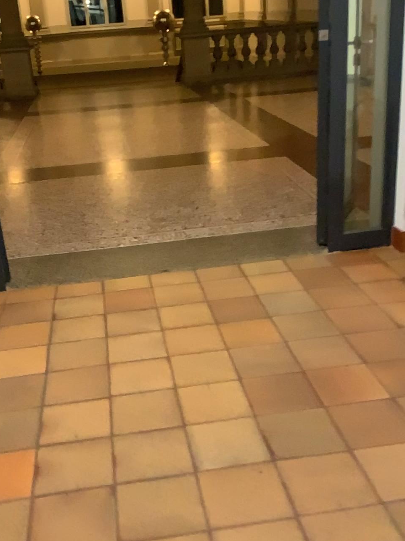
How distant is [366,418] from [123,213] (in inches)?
108

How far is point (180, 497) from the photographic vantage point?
1.99 metres

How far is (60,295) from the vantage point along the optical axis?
3.42 metres

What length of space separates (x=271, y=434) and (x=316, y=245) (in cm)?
178

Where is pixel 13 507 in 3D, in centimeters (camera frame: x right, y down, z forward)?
(-56, 70, 199)

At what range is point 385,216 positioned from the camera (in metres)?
3.74

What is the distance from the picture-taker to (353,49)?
162 inches

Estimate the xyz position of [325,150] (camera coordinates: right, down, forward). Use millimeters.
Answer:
(744, -726, 4042)

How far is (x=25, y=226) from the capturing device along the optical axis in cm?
451

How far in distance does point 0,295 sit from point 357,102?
2.29 m

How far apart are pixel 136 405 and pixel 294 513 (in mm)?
766

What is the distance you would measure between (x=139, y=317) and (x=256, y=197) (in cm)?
194

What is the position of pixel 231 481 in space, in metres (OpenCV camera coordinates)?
(0.09, 0.64, 2.04)

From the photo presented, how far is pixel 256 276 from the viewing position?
3.51 metres

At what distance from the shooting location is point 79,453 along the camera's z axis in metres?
2.21

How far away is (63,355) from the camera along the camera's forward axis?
2.83 m

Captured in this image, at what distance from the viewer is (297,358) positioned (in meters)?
2.70

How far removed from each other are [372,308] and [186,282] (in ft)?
3.15
